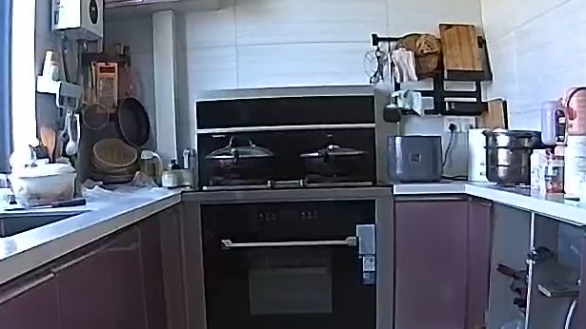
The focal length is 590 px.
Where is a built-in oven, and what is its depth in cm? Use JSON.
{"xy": [296, 268], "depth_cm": 256.2}
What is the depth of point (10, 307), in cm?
94.6
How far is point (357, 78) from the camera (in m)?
2.964
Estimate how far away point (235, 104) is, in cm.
289.2
